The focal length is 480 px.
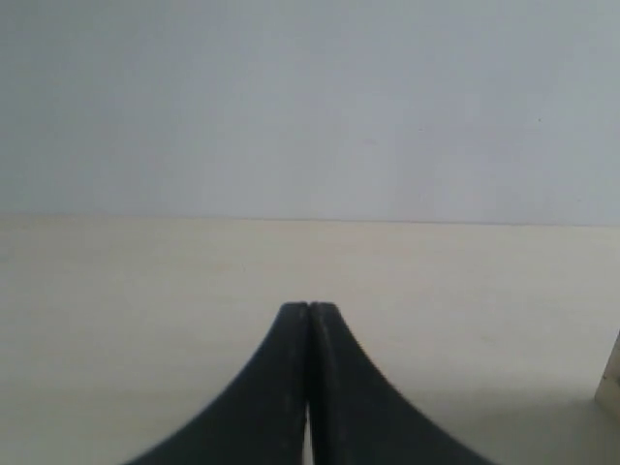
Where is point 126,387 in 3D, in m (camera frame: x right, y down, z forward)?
(-0.146, 0.142, 0.387)

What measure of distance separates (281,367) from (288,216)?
2.038ft

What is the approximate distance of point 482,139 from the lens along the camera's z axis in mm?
677

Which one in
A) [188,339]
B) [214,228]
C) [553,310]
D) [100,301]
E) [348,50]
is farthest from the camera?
[214,228]

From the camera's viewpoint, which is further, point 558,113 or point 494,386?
point 558,113

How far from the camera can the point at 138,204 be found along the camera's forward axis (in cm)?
68.1

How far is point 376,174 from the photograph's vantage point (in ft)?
2.258

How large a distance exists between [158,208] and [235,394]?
64.4cm

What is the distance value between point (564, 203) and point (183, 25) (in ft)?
1.965

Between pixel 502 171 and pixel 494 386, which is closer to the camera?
pixel 494 386

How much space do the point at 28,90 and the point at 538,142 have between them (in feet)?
2.251

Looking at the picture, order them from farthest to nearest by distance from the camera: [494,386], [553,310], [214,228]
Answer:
[214,228]
[553,310]
[494,386]

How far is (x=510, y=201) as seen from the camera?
720 millimetres

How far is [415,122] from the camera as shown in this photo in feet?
2.163

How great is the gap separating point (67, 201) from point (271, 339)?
0.665 meters

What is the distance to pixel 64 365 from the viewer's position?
15.99 inches

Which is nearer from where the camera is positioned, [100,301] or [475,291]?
[100,301]

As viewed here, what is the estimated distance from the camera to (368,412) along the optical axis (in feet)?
0.235

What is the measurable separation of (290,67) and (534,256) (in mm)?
409

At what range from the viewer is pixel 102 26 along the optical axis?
1.909ft

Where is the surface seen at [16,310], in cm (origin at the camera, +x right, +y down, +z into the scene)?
(-28.5, 9.7, 47.1)

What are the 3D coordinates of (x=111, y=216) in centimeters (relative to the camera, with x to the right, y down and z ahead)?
(-27.8, 0.8, 68.0)

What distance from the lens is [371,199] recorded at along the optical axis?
0.704 m
